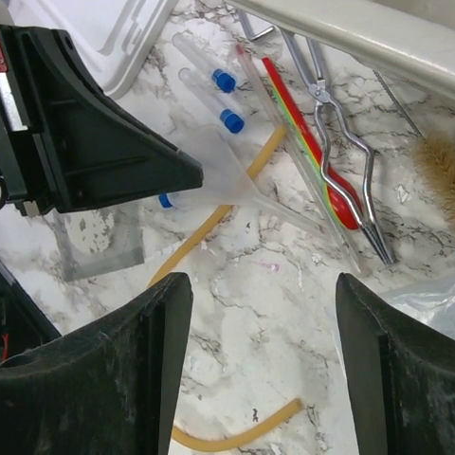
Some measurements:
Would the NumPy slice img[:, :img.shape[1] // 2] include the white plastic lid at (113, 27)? Yes
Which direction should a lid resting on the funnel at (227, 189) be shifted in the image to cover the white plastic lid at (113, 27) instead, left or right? Left
